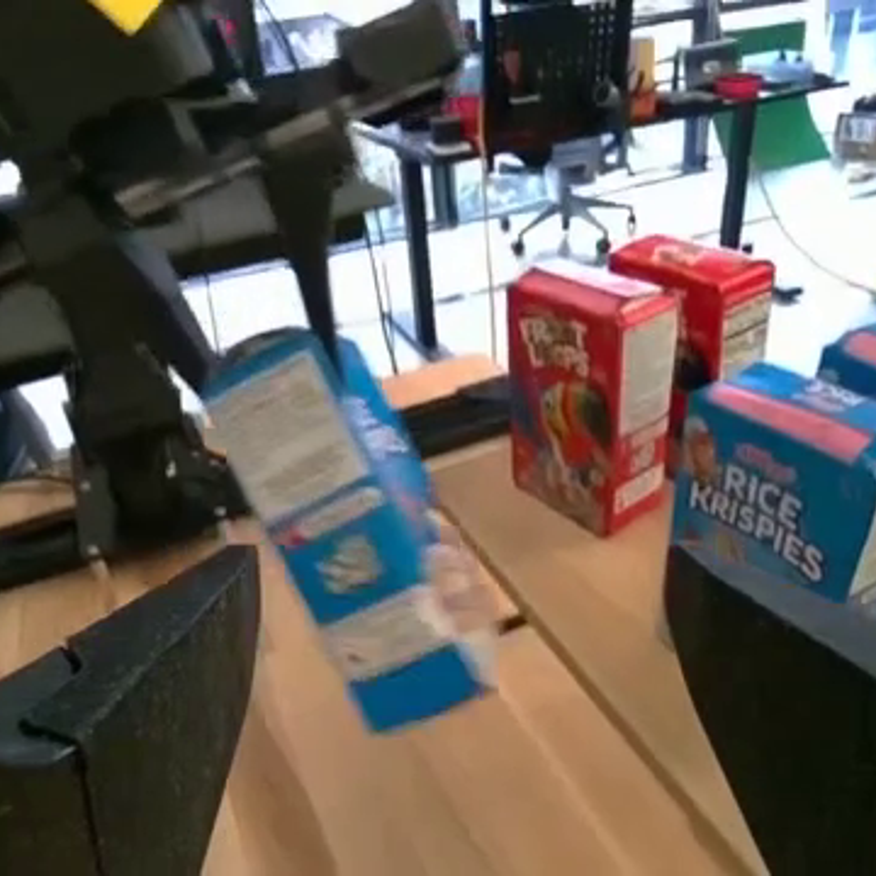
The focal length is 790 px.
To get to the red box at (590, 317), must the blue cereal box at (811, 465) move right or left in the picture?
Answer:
Left
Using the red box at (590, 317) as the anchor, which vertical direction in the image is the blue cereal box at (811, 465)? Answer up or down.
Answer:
Down
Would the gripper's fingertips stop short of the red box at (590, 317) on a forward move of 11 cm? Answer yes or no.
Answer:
Yes
